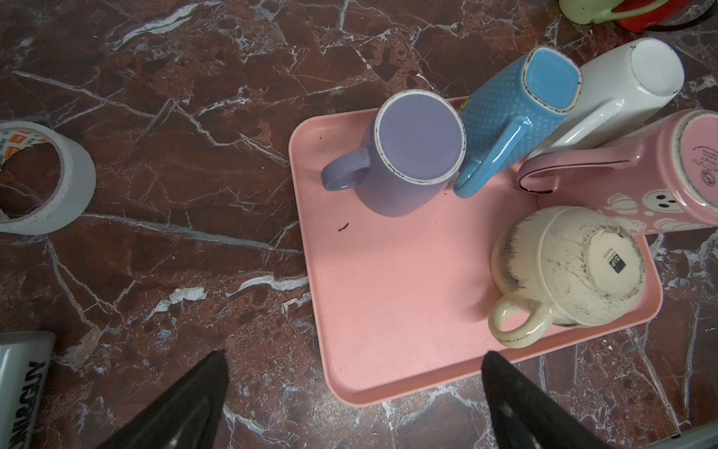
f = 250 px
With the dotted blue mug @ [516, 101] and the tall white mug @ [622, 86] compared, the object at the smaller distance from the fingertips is the dotted blue mug.
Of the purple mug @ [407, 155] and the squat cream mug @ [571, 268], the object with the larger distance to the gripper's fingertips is the squat cream mug.
